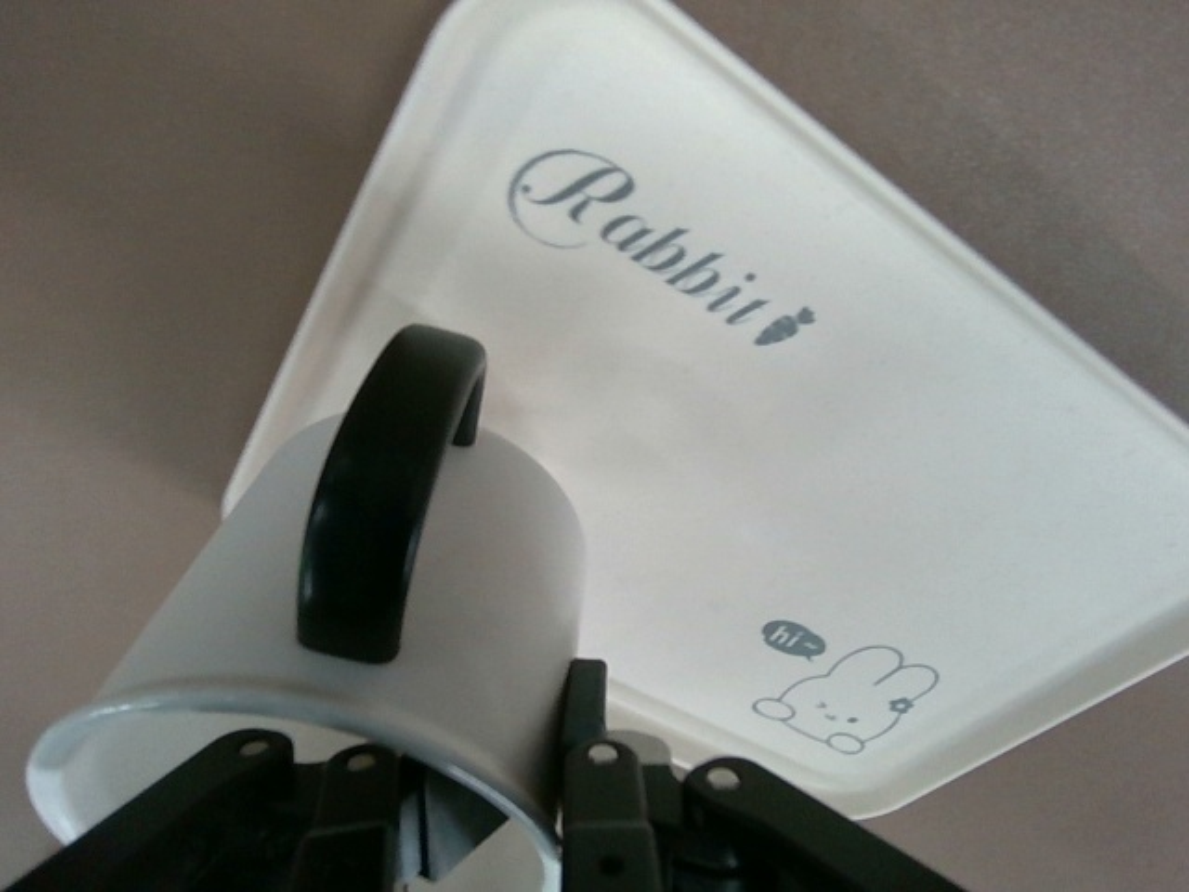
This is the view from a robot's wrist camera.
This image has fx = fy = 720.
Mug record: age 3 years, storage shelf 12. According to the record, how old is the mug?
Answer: The record says the mug is 3 years old.
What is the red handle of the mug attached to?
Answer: The handle is black rather than red, and it is attached to the side of the white mug.
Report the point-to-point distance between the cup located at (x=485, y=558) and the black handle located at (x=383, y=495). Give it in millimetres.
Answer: about 36 millimetres
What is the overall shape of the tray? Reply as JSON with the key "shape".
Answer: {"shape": "rectangle with rounded corners"}
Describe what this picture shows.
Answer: A black gripper holds a white mug with a dark handle over a white tray decorated with lettering and a cartoon bunny, on a plain brownish surface.
